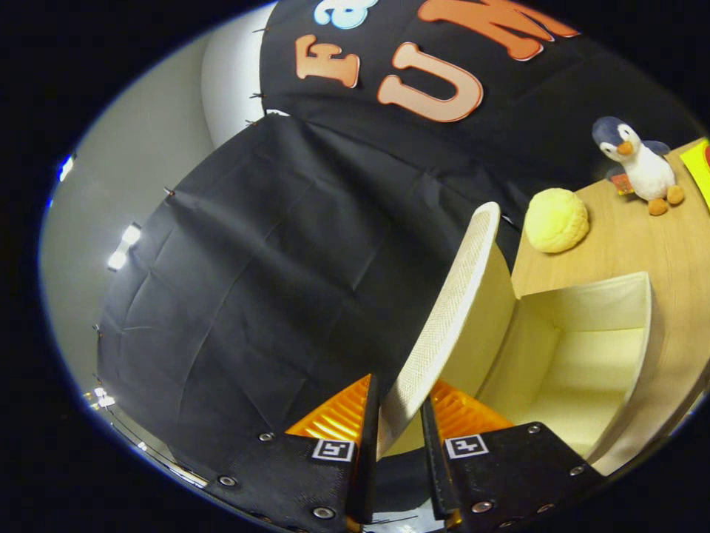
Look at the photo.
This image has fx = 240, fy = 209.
Prompt: What's the camera's distance to point [414, 285], in centimetres? No need to be exact. Write numbers in words.
Response: Ninety-five centimetres.

Prompt: What's the camera's distance to point [345, 284], in centimetres? No need to be exact. Write numbers in words.
Response: Ninety-one centimetres.

Prompt: What's the camera's distance to point [472, 172], in centimetres? No need to be exact. Write numbers in words.
Response: Eighty-seven centimetres.

